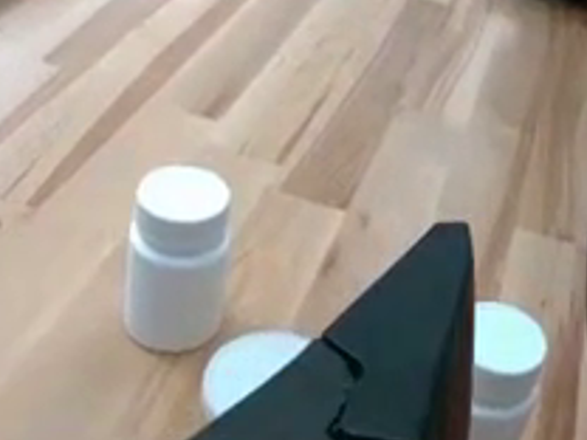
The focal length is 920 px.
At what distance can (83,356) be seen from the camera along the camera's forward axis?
1.300 ft

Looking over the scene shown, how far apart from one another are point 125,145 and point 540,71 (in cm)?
30.2

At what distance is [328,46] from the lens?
0.62m

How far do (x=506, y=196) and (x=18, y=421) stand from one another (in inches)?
11.00

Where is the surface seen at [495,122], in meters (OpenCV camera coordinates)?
(0.131, -0.062, 0.577)

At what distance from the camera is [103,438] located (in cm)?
36.8

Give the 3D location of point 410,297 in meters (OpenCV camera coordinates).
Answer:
(0.011, 0.007, 0.088)

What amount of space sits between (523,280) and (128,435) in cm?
20.5

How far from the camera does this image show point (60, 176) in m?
0.48

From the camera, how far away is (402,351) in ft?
0.25

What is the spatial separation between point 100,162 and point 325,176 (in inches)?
4.62

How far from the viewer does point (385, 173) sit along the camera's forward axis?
1.697 feet

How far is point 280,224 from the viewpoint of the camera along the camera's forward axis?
18.68 inches

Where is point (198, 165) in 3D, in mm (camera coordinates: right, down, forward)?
(-48, -30, 504)

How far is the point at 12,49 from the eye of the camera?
567 millimetres

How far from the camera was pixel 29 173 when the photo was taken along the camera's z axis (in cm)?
48.1
